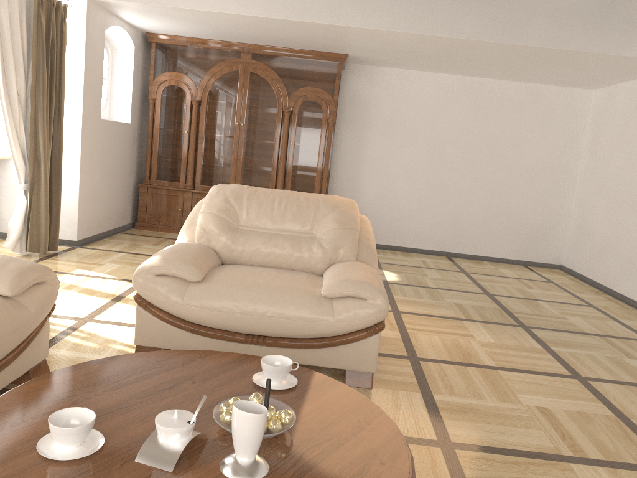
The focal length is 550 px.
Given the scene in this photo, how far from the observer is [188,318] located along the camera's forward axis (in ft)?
9.06

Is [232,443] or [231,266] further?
[231,266]

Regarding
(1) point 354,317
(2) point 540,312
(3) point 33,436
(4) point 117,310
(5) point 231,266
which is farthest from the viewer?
(2) point 540,312

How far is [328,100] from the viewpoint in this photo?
21.2 ft

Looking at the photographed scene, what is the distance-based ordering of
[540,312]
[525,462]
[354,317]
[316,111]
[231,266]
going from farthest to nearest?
[316,111], [540,312], [231,266], [354,317], [525,462]

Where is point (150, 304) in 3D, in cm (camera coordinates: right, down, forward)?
(-85, 33, 278)

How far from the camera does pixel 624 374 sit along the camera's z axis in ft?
11.3

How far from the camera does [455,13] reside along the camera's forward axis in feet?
16.1

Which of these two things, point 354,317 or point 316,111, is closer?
point 354,317

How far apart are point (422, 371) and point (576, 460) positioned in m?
0.96

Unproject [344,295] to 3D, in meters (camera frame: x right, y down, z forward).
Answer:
(0.13, 0.28, 2.74)

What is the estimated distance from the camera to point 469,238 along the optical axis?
7.21 meters

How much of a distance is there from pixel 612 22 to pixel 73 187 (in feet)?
16.9

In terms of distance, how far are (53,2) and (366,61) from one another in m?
3.47

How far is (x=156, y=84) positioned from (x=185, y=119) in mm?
527

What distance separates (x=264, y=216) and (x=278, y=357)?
156 cm

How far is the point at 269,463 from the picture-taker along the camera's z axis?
4.43 ft

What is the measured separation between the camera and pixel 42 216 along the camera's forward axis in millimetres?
4716

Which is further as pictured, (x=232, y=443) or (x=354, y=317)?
(x=354, y=317)

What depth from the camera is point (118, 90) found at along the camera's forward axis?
6302 mm

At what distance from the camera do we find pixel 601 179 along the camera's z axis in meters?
6.44

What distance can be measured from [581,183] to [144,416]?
6710mm

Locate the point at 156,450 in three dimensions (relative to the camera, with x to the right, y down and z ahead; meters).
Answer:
(-0.38, 0.50, 1.31)
